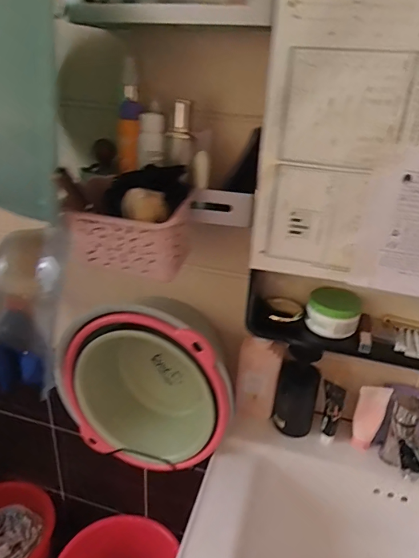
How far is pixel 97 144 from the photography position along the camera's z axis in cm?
73.0

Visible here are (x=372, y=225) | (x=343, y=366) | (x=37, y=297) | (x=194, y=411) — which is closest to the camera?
(x=372, y=225)

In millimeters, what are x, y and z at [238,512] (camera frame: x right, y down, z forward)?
(52, 416, 736)

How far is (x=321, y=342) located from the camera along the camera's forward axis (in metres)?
0.765

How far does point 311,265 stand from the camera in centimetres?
64.3

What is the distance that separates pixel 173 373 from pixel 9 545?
885 mm

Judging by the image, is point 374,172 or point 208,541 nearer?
point 374,172

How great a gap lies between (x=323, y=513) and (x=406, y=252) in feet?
1.838

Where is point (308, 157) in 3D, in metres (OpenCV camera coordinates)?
(0.139, -0.170, 0.578)

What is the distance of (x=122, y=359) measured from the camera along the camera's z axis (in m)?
0.917

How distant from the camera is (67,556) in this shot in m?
1.218

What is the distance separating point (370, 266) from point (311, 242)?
9.2cm

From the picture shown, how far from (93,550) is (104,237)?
109.7 centimetres

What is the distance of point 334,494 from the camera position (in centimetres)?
83.3

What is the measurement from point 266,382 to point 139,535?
0.803m

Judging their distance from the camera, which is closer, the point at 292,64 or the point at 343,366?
the point at 292,64

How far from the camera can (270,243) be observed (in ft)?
2.131

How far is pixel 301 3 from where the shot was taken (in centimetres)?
50.7

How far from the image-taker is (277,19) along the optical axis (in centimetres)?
51.8

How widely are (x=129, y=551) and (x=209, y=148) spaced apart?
124.9cm

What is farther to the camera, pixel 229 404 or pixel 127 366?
pixel 127 366

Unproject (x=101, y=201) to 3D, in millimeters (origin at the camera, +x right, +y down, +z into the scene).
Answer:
(-176, -126, 676)

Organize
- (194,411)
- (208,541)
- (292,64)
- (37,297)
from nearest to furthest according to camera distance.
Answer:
(292,64) → (208,541) → (37,297) → (194,411)
